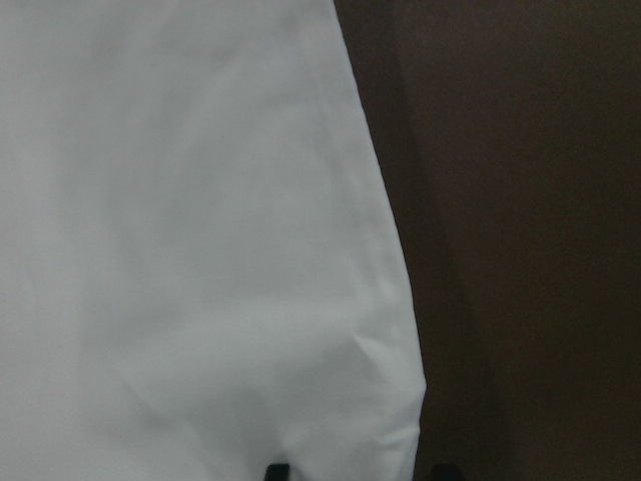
- At what distance from the camera does the point at column 112, row 233 appear? Round it.
- 17 cm
- Taking depth into account, what's the distance between the point at column 438, row 297 and the point at column 249, row 118? Round it.
- 9 cm
- Estimate the distance from the camera to the point at column 37, row 213. Round it.
- 17 cm
- How far away does the point at column 283, row 366 sit from the point where this was shot? Round it.
- 16 cm
- How far is the point at column 37, row 213 from the point at column 283, row 366? Round it.
- 11 cm
- depth from camera for the point at column 306, row 328
Round it.
- 16 cm
- Camera-to-point at column 412, row 359 range? Round it.
- 16 cm
